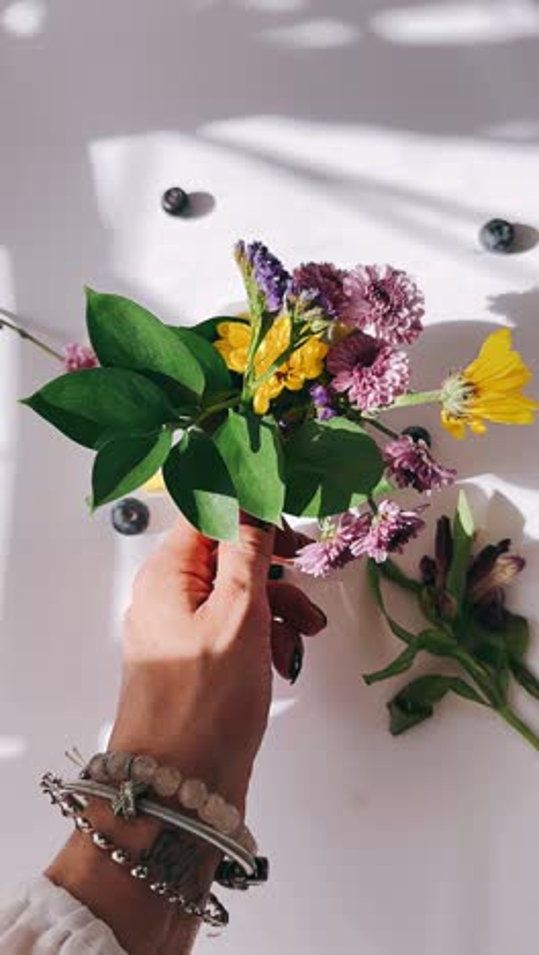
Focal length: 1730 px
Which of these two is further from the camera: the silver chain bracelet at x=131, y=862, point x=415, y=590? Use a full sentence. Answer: Measured from the camera, the farther of the silver chain bracelet at x=131, y=862 and point x=415, y=590 is point x=415, y=590.
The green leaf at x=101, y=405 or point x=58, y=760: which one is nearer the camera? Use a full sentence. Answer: Of the green leaf at x=101, y=405 and point x=58, y=760, the lower depth value goes to the green leaf at x=101, y=405.
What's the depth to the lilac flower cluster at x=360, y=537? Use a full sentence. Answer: Relative to the camera, the lilac flower cluster at x=360, y=537 sits at a depth of 22.8in.
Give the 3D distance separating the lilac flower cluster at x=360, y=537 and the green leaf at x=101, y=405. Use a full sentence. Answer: The real-world distance between the lilac flower cluster at x=360, y=537 and the green leaf at x=101, y=405 is approximately 3.9in.
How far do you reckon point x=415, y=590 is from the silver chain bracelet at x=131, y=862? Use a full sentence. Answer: In the real scene, point x=415, y=590 and the silver chain bracelet at x=131, y=862 are separated by 6.3in, point to point.
